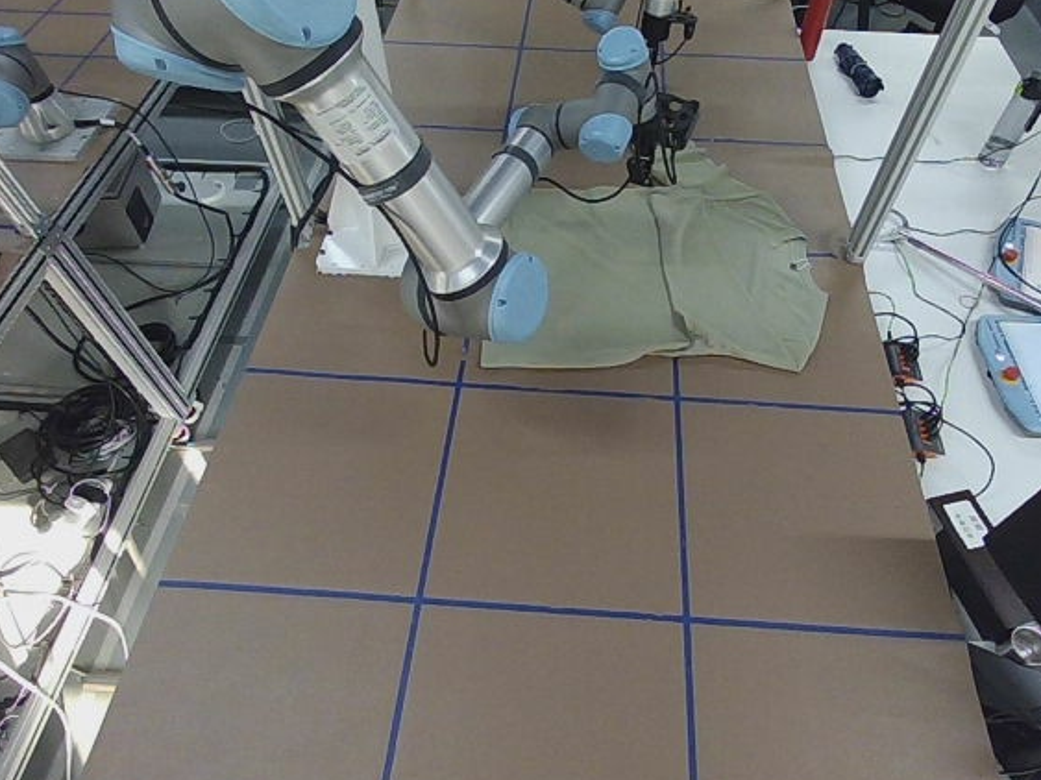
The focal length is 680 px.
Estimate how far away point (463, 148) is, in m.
1.673
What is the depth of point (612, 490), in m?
1.130
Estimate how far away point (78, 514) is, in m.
1.850
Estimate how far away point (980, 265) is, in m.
1.576
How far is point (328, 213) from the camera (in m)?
1.437
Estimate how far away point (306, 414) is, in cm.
121.7
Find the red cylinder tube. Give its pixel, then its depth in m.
(818, 10), 1.975 m
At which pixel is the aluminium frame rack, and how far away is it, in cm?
(104, 333), 174.5 cm
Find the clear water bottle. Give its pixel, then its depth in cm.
(1014, 122), 183.3 cm
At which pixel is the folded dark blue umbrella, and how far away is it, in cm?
(860, 73), 200.4 cm
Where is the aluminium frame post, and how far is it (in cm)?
(949, 52), 107.3 cm
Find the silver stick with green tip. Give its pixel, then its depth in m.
(1032, 296), 1.477 m
